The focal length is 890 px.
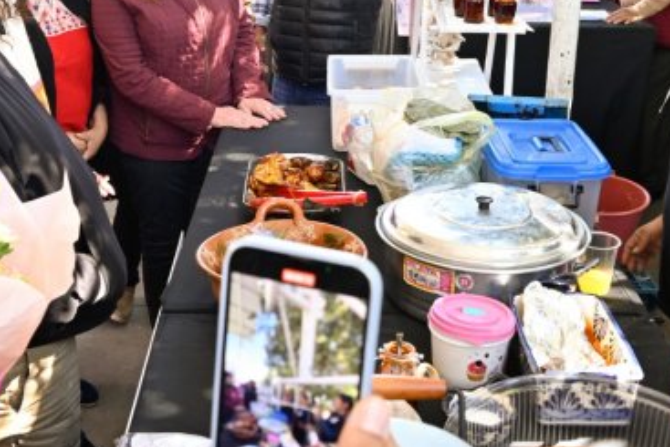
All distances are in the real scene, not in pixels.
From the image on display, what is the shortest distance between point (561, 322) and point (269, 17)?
2679mm

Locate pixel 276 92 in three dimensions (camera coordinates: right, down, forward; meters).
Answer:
(-0.27, -0.62, 4.14)

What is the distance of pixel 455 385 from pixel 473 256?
10.5 inches

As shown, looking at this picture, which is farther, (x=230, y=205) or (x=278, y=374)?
(x=230, y=205)

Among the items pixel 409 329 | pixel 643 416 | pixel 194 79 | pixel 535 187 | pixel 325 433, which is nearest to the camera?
pixel 325 433

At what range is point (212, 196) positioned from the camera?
2.60m

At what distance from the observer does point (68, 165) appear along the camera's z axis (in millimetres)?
1954

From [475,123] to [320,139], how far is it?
0.80m

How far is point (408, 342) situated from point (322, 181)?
0.80m

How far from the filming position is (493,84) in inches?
187

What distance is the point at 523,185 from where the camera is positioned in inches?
91.1

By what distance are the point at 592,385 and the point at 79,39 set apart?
2.27m

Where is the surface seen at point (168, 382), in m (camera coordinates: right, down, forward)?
(-0.32, 0.30, 1.73)

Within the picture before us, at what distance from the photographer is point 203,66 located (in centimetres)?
323

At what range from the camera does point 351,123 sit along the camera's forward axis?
2727 mm

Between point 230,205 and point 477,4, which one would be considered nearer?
point 230,205

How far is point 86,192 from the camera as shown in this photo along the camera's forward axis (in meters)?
2.01

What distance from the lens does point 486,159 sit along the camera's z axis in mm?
2427

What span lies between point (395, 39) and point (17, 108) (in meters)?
4.03

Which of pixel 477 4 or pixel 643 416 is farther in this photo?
pixel 477 4

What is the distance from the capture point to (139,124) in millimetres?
3259

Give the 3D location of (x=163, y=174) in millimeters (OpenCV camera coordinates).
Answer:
(-650, -188, 3352)

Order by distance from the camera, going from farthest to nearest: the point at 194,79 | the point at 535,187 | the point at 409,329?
the point at 194,79, the point at 535,187, the point at 409,329
